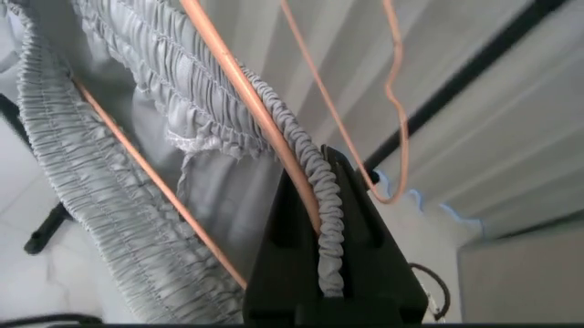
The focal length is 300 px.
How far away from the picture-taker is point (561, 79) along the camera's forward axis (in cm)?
81.4

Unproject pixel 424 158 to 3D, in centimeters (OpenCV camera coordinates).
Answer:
(55.6, -2.6, 122.3)

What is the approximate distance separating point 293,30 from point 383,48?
302 mm

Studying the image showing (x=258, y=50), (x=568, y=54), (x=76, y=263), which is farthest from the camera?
(x=258, y=50)

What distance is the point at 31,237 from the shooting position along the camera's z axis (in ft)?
2.950

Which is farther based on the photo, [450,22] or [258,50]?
[258,50]

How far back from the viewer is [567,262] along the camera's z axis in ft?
3.296

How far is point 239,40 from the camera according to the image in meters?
1.115

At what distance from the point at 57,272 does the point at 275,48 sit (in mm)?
1015

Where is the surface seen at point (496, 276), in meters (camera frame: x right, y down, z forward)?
(0.842, 0.454, 1.196)

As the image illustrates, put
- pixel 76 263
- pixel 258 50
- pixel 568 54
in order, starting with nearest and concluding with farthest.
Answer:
pixel 568 54, pixel 76 263, pixel 258 50

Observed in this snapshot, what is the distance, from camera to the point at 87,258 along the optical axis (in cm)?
94.3

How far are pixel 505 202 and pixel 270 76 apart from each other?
1.152m

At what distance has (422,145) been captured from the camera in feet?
3.977

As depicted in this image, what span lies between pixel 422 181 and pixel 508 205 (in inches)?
15.06

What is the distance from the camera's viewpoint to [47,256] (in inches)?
35.96

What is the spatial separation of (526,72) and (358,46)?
482mm

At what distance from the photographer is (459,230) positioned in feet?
4.861

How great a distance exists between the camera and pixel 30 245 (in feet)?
2.931

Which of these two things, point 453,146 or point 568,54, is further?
point 453,146

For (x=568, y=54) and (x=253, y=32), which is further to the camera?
(x=253, y=32)

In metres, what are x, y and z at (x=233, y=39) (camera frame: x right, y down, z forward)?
(-0.216, -0.476, 1.118)

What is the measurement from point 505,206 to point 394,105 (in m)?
0.739
